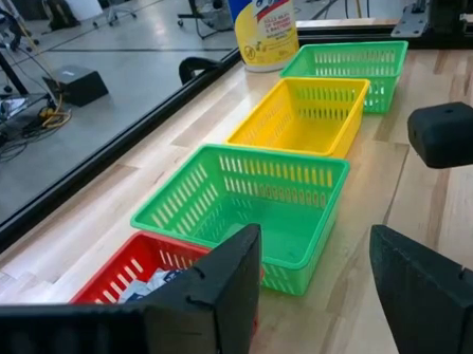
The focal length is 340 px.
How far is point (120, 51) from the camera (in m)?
3.92
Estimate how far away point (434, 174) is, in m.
0.34
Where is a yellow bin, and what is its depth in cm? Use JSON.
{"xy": [305, 120], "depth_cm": 44.6}
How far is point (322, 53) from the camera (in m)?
0.51
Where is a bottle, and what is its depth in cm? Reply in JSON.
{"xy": [259, 2], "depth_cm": 53.2}
